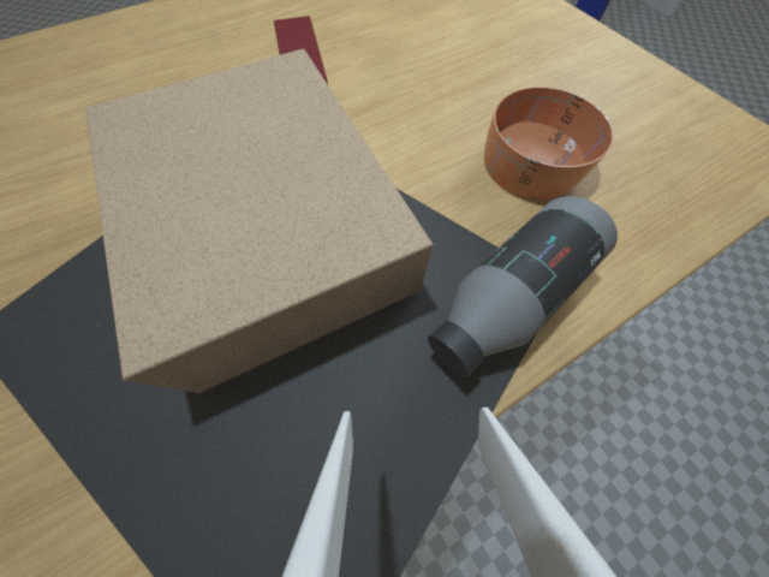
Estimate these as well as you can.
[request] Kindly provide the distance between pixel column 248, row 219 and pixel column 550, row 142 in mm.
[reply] 258 millimeters
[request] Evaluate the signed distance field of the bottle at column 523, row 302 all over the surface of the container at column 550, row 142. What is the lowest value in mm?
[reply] 28 millimeters
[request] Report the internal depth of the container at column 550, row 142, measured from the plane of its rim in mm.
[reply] 30 millimeters
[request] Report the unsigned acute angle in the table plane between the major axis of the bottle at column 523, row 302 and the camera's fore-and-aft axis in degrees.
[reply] 47 deg
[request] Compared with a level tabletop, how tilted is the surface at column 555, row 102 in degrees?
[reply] 88 deg
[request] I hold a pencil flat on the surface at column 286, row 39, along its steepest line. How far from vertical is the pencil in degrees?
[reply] 90 deg
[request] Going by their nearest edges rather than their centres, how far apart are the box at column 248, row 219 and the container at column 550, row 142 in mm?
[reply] 103 millimeters
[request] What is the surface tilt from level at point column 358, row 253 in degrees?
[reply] 0 deg
